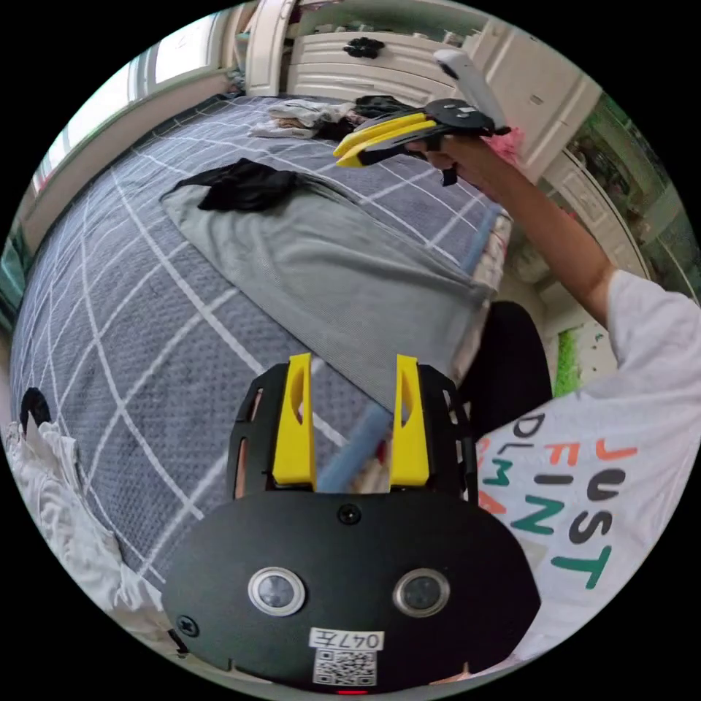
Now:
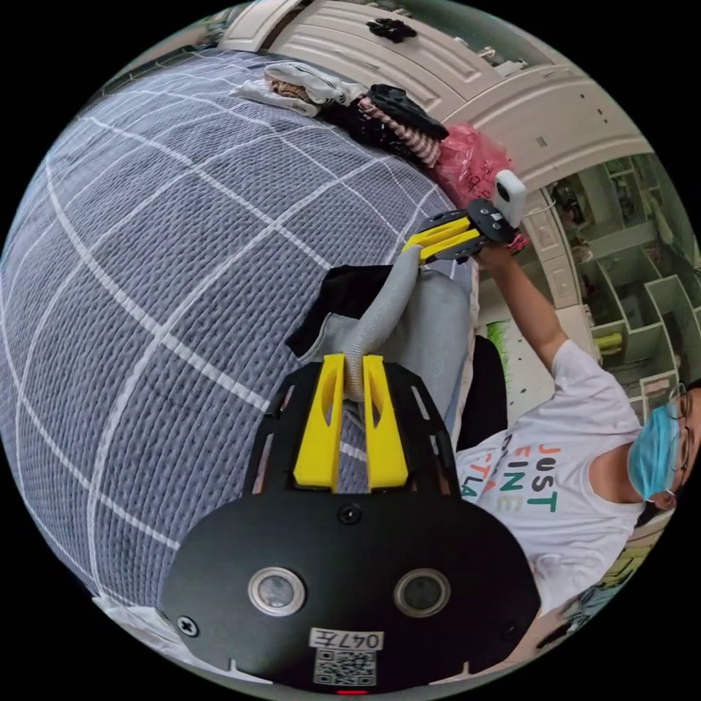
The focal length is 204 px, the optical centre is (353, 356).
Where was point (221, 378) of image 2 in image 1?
[181, 282]
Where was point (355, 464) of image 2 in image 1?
[240, 363]
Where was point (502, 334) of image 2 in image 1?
[574, 342]
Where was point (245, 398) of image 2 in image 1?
[187, 293]
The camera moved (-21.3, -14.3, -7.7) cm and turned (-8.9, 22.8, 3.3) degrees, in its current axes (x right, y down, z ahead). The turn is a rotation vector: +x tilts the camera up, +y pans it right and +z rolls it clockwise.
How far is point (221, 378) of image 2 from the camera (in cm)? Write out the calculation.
Match in image 1: (181, 282)
Lens distortion: too large to triangulate
Estimated depth ≈ 17.2 cm
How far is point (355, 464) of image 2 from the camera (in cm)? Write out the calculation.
Match in image 1: (240, 363)
Lens distortion: too large to triangulate
Estimated depth ≈ 22.9 cm
